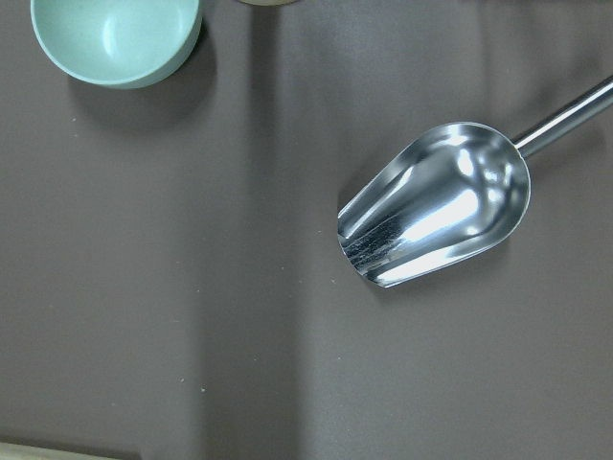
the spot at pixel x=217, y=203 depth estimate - 38 centimeters
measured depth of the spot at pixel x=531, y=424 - 35 centimeters
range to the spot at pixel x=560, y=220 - 35 centimeters
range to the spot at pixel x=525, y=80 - 36 centimeters
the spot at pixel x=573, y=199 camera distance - 35 centimeters
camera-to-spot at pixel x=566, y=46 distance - 36 centimeters
